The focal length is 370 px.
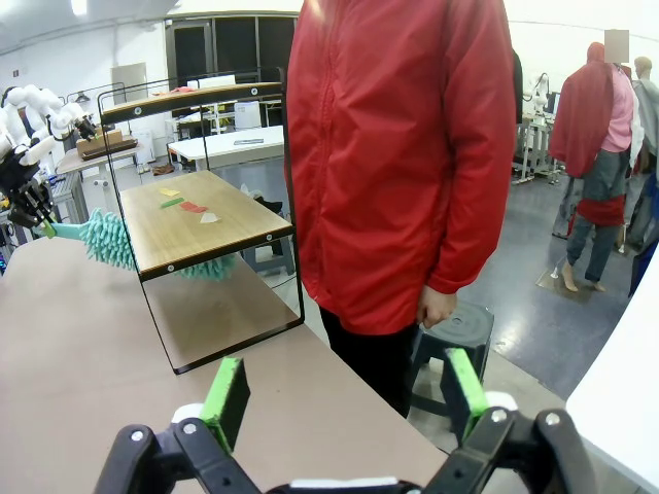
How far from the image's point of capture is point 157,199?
0.62 metres

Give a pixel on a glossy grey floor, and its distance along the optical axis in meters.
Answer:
(535,310), 1.905 meters

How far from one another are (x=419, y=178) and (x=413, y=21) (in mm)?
218

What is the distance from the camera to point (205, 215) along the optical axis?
528mm

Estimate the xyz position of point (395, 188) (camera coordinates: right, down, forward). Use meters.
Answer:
(0.091, -0.096, 0.505)

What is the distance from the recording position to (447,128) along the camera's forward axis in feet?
1.53

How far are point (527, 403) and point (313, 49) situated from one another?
1.52m

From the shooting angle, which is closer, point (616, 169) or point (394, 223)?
point (394, 223)

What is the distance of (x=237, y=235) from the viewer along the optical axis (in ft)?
1.52

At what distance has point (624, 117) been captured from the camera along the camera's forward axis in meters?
1.47

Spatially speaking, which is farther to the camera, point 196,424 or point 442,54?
point 442,54

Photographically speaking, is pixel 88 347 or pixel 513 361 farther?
pixel 513 361

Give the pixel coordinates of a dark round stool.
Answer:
(460, 327)

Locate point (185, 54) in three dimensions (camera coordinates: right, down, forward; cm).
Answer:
(-248.9, -351.5, 539.2)

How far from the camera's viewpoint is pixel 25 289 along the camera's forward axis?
0.65 metres

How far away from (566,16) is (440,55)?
6.04 m

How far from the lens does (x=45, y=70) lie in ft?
13.18

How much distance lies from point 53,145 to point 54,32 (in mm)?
6036

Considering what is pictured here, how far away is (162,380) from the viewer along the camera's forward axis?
17.78 inches

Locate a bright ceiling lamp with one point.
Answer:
(77, 7)
